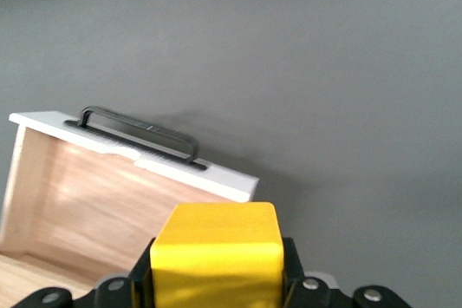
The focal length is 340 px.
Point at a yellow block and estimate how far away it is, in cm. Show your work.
Pixel: (216, 254)
Edge pixels: (152, 275), (282, 275)
Size in pixels = 282 − 152 = 130 px
Actual size ≈ 4.9 cm
Depth = focal length × actual size ÷ size in pixels = 340 × 4.9 ÷ 130 = 12.8 cm
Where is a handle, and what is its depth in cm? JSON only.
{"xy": [120, 118], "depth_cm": 43.5}
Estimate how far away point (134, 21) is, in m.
0.542
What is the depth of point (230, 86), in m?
0.535
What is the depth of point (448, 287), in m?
0.537
